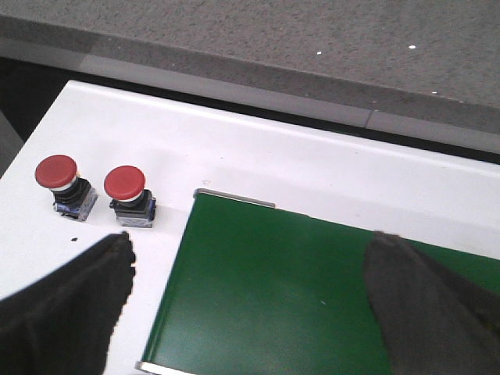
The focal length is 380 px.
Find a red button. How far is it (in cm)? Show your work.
Pixel: (126, 181)
Edge pixels: (104, 183), (144, 183)
Apparent span = 144 - 104 = 40 px
Actual span ≈ 3.7 cm
Distance = focal length × actual span / apparent span = 380 × 3.7 / 40 = 35.1 cm
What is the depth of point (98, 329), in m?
0.089
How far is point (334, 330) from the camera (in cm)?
30.7
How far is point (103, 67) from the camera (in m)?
0.509
